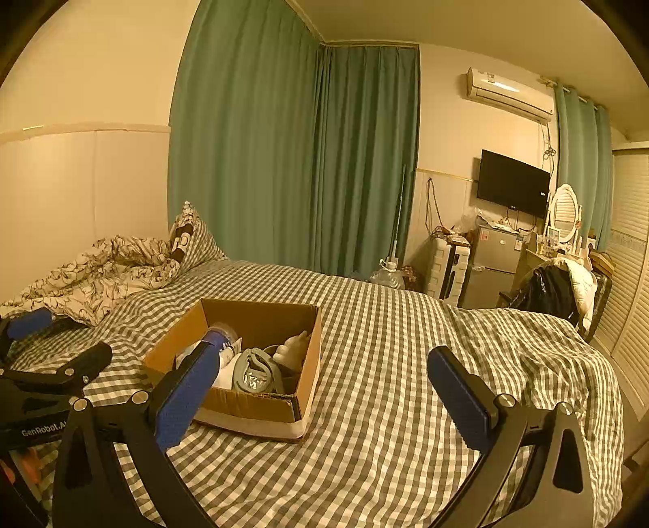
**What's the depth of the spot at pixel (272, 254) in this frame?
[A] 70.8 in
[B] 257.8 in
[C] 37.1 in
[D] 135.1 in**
A

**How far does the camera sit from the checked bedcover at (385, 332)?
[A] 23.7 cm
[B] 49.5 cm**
B

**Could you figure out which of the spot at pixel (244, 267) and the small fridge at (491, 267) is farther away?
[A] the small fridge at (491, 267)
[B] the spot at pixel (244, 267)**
A

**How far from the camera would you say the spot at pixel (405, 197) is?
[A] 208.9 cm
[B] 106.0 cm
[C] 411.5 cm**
A

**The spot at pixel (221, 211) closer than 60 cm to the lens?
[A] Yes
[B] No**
B

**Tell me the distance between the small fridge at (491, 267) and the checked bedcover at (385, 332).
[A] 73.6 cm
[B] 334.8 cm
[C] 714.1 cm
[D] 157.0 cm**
D

